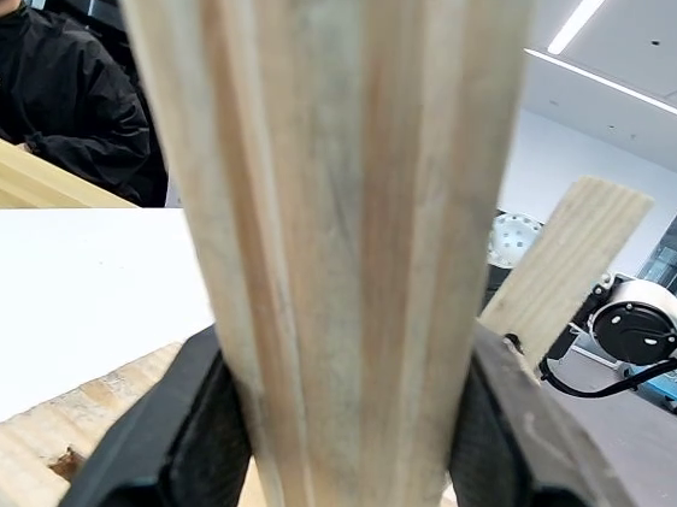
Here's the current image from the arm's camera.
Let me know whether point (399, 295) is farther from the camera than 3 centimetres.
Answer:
Yes.
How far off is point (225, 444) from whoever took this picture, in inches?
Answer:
Close to 2.5 inches.
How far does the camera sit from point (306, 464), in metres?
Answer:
Roughly 0.069 metres.
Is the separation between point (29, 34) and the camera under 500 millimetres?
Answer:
No.
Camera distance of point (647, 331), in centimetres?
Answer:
Its depth is about 29.5 centimetres.
